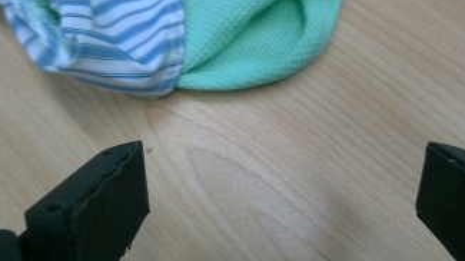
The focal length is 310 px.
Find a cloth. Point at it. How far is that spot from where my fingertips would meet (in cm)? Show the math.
Where the fingertips would meet: pixel (280, 152), depth ≈ 11.2 cm
Cloth: pixel (239, 20), depth ≈ 13.9 cm
Forward = object depth - fingertip depth = 13.9 - 11.2 = 2.7 cm
Right of the fingertips ≈ -1.6 cm
Down from the fingertips ≈ -5.7 cm
Straight-line distance = √(forward² + right² + down²) = √(2.7² + (-1.6)² + (-5.7)²) = 6.5 cm
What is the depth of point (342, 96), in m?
0.148
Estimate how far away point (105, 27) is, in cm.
12.2
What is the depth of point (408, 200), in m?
0.132
